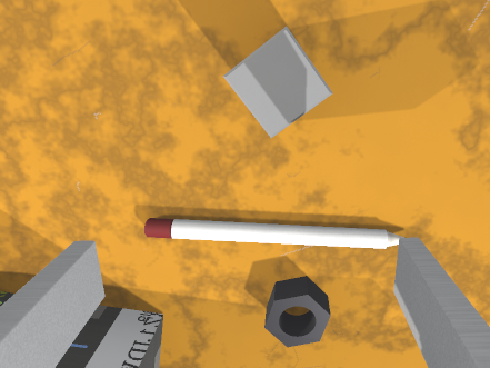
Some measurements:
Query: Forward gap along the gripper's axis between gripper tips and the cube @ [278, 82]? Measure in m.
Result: Approximately 0.048 meters.
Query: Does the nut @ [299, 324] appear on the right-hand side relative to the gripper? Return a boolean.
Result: True
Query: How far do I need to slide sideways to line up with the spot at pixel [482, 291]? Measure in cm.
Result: 12.7 centimeters right.
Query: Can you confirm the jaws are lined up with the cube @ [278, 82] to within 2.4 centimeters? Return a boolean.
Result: False
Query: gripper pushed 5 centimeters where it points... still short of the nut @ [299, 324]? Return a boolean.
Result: True
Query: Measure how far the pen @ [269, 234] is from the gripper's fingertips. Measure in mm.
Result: Approximately 75 millimeters.
